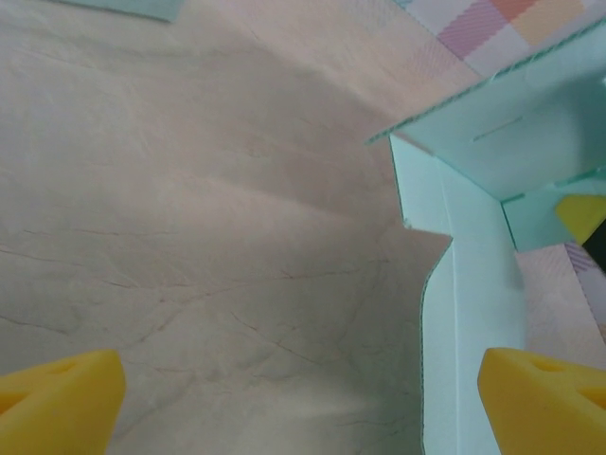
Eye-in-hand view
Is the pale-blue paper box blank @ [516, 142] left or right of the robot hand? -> right
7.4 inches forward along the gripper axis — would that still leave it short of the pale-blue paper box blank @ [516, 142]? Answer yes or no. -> no
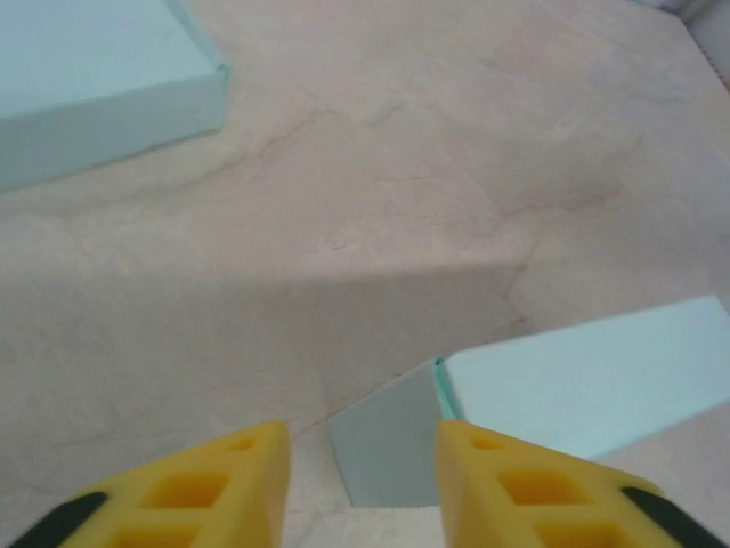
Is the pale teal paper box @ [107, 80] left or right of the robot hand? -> left
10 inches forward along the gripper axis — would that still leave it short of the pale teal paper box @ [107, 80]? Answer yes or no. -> no
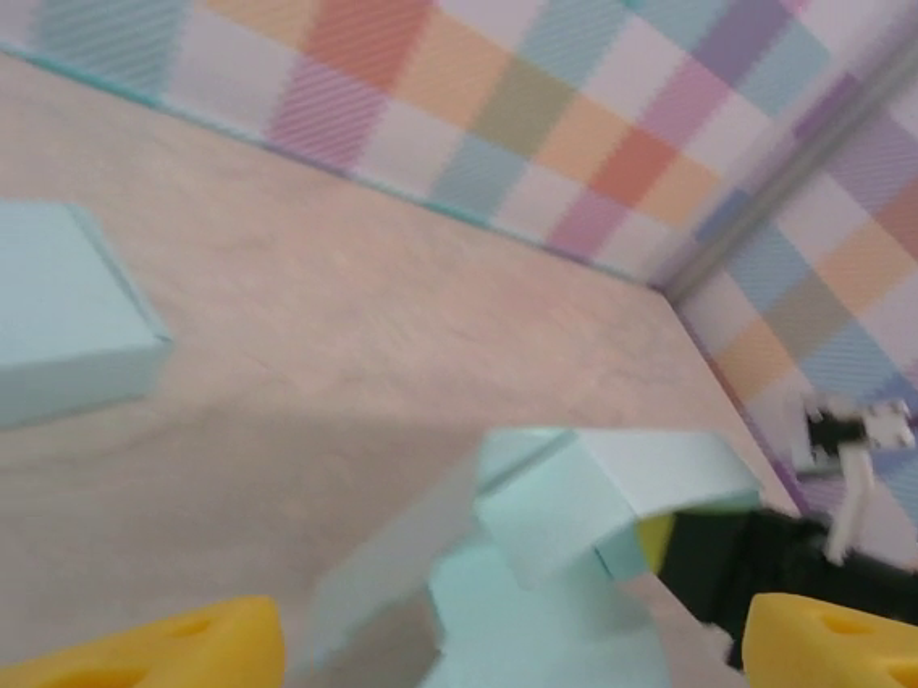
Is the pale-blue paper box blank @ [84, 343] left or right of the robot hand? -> left
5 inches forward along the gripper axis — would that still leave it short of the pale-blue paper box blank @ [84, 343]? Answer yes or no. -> yes
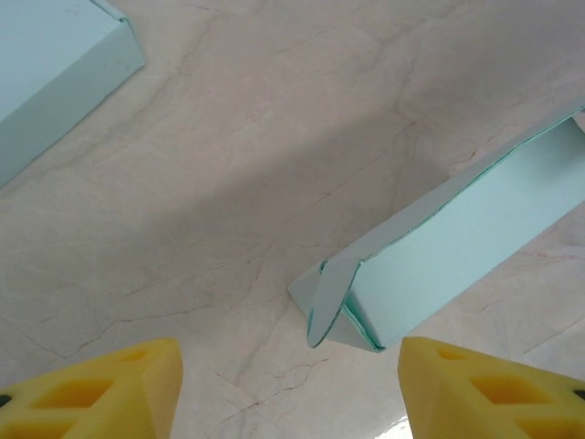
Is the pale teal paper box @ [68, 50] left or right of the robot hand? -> left
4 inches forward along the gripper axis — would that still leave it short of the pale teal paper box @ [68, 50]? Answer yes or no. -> yes
